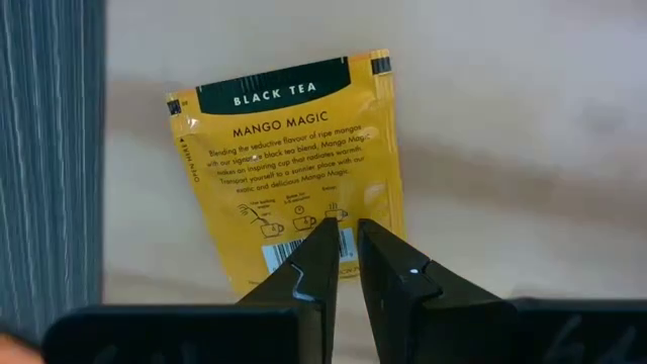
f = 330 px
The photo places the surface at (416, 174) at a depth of 4.1 inches.
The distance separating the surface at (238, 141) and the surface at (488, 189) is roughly 3.1 inches.
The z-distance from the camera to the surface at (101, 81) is 3.7 inches.
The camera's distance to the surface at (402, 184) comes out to 4.1 inches.
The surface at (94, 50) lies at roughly 3.6 inches from the camera.
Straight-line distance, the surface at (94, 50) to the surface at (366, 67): 3.0 inches.
